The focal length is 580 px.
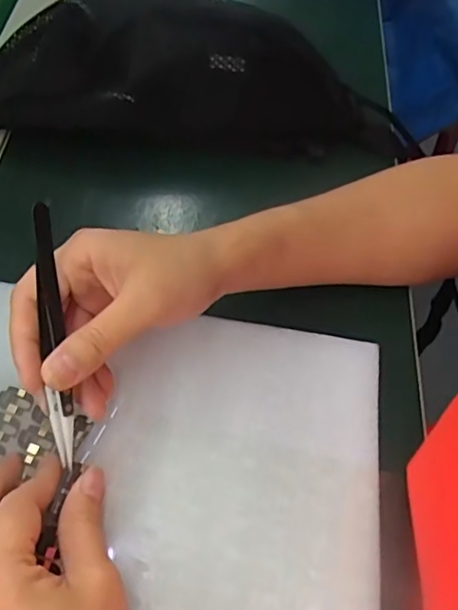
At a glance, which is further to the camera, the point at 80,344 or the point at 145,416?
the point at 145,416

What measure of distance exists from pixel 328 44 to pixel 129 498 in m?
0.65

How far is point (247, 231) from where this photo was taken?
32.3cm

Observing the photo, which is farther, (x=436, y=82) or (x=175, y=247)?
(x=436, y=82)

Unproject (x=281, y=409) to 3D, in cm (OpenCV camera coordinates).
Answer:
(2.9, 5.8, 33.8)

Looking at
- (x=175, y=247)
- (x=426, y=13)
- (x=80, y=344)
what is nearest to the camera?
(x=80, y=344)

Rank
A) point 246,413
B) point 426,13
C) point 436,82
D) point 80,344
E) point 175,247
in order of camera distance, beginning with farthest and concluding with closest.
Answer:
1. point 436,82
2. point 426,13
3. point 246,413
4. point 175,247
5. point 80,344

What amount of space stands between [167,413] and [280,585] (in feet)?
0.33

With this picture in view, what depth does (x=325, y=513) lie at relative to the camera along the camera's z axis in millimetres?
311

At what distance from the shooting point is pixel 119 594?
0.813 ft

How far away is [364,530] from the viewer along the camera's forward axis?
310mm

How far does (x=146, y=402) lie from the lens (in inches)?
12.92

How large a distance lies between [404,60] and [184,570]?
2.529ft

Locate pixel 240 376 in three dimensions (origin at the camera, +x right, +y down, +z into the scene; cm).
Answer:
(0.6, 4.1, 34.3)

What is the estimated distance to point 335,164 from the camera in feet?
1.49

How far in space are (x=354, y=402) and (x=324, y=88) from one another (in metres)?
0.24

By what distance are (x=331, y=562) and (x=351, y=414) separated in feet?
0.26

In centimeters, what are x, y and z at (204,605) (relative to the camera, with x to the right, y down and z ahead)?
(-1.2, 13.9, 28.3)

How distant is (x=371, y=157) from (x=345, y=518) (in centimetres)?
27.7

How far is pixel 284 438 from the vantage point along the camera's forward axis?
33.0cm

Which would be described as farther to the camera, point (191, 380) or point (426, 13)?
point (426, 13)

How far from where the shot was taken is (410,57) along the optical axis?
83.0cm

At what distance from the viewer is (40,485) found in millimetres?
277
